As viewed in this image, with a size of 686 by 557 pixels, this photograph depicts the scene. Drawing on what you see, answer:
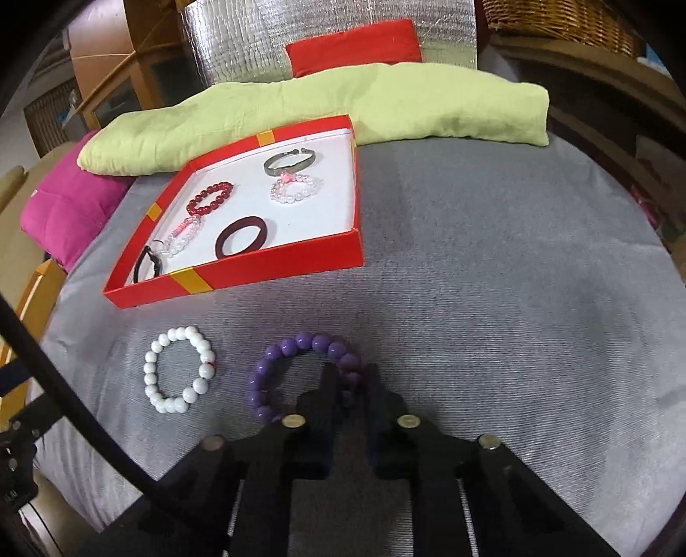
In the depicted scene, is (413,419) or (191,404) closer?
(413,419)

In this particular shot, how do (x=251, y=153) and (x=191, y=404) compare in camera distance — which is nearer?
(x=191, y=404)

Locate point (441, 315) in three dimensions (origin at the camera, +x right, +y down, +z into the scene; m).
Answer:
(0.053, 0.008, 0.142)

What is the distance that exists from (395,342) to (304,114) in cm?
34.0

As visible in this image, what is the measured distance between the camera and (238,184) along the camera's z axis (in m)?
0.27

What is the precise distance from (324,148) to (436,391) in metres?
0.30

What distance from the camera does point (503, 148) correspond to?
0.28m

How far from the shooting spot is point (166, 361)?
0.15 m

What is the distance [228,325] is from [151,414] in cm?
8.7

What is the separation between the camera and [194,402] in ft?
0.43

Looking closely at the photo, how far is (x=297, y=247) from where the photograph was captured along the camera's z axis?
5.98 inches

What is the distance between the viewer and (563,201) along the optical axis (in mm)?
195

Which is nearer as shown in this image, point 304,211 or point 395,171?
point 304,211

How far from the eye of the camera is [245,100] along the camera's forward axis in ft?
0.96

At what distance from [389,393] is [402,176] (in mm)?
218

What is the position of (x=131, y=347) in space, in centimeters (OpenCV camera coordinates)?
(-18.3, 3.9, 16.5)

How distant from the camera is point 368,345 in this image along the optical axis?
0.14 m

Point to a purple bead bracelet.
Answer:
(296, 347)
